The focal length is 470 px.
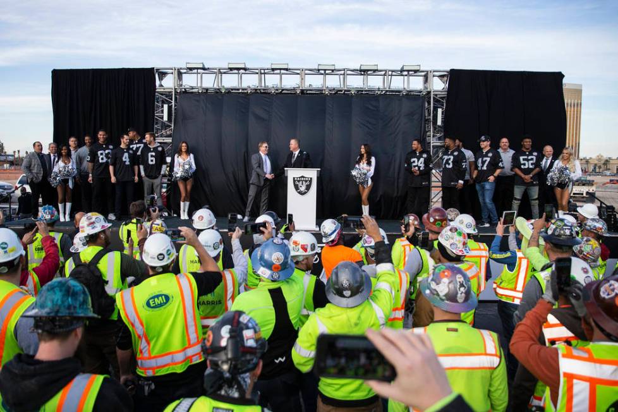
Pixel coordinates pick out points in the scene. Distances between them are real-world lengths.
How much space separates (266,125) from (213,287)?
885cm

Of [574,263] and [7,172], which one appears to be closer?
[574,263]

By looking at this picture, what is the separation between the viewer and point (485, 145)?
10016mm

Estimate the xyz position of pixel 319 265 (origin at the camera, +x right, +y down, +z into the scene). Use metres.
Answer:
(0.13, 0.72, 5.67)

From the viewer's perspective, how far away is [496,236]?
490 centimetres

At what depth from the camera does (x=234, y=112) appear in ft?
38.2

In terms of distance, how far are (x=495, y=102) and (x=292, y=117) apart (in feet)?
16.3

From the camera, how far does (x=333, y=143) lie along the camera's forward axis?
11.5 meters

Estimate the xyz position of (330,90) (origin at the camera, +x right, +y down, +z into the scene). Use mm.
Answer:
(536, -2920, 11781)

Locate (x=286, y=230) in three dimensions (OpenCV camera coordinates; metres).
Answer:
(-0.37, 0.41, 7.57)

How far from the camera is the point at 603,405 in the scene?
6.33ft

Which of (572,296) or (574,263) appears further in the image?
(574,263)

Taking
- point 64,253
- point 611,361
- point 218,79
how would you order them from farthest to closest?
point 218,79, point 64,253, point 611,361

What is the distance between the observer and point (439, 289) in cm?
235

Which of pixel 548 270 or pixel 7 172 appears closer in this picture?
pixel 548 270

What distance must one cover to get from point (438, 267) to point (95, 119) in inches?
452

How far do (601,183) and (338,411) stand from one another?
6027 cm

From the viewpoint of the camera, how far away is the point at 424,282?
2479mm

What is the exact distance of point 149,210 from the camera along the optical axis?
5.98 metres

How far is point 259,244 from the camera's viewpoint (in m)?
4.91

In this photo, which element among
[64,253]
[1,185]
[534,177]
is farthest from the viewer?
[1,185]

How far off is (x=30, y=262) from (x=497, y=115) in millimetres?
10305

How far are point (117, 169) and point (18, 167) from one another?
5551cm
